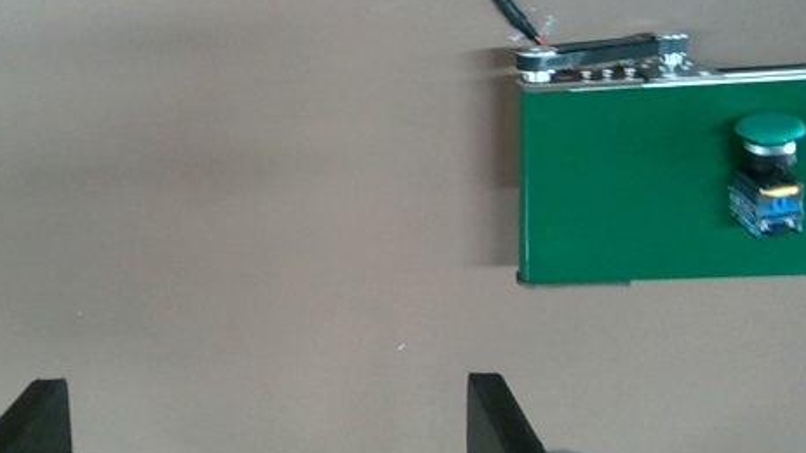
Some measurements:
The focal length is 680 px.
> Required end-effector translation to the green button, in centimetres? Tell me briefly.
That's 31.5cm right, 4.2cm up and 29.1cm forward.
